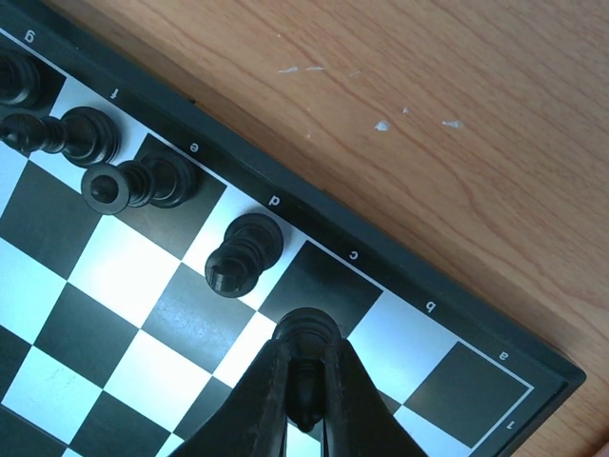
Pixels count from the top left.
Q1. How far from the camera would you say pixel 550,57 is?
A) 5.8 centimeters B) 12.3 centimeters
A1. B

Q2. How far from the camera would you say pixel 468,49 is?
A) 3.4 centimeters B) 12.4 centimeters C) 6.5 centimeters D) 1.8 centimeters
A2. B

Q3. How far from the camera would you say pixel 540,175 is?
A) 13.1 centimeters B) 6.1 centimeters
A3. A

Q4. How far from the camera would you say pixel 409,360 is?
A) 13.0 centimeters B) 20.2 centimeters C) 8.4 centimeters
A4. A

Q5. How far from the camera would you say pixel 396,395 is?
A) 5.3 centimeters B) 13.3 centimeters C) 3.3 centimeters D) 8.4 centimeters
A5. B

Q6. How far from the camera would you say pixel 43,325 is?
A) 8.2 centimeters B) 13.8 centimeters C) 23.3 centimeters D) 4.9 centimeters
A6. B

